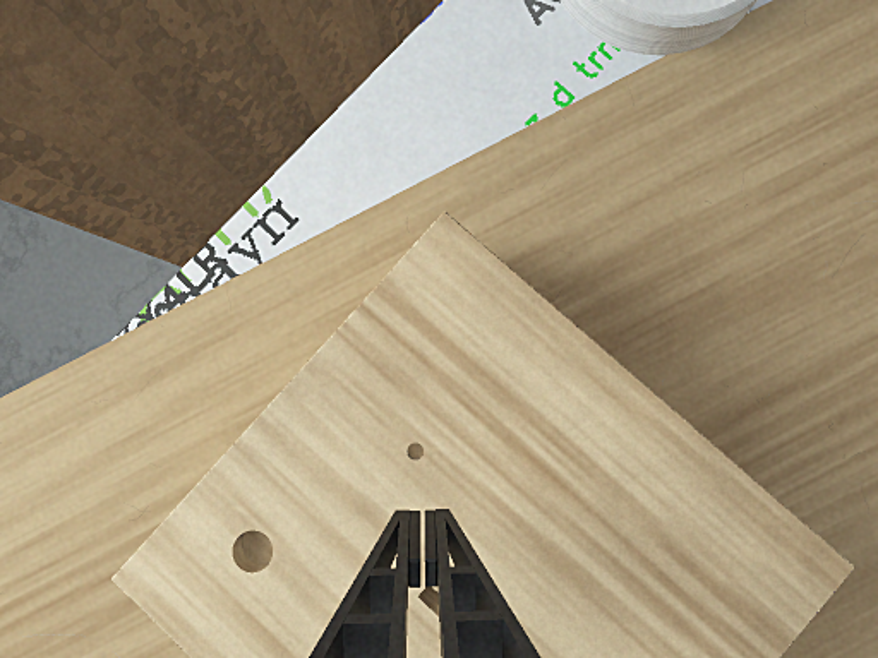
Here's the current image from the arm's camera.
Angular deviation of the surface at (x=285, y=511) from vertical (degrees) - 90 deg
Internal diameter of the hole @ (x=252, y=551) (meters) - 0.01 meters
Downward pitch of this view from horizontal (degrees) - 86 deg
